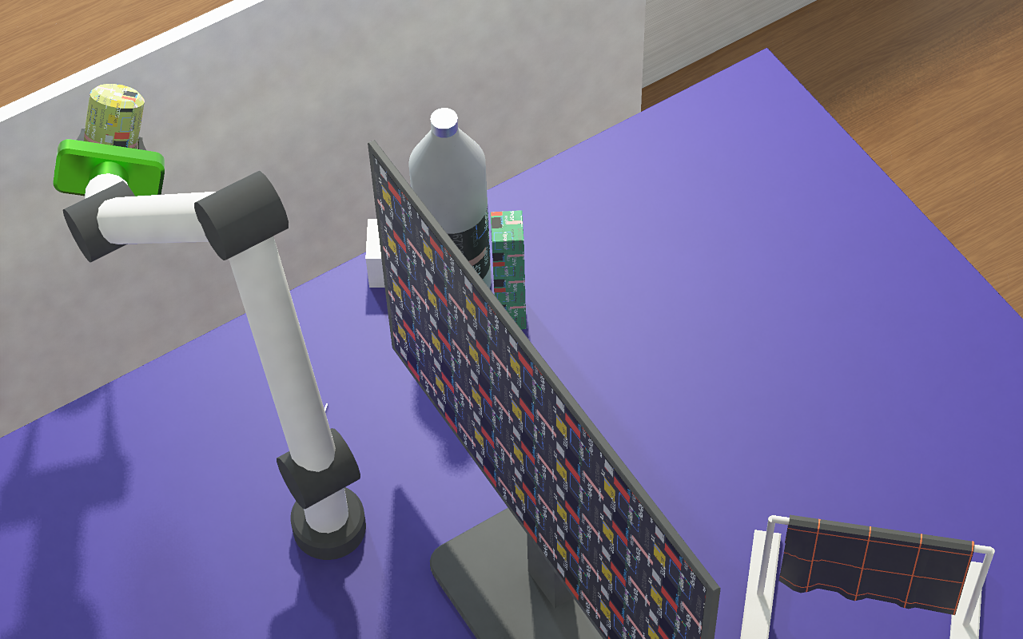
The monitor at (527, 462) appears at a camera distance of 216 cm.
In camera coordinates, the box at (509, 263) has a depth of 249 cm.
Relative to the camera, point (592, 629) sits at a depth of 237 cm.
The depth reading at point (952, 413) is 253 cm.
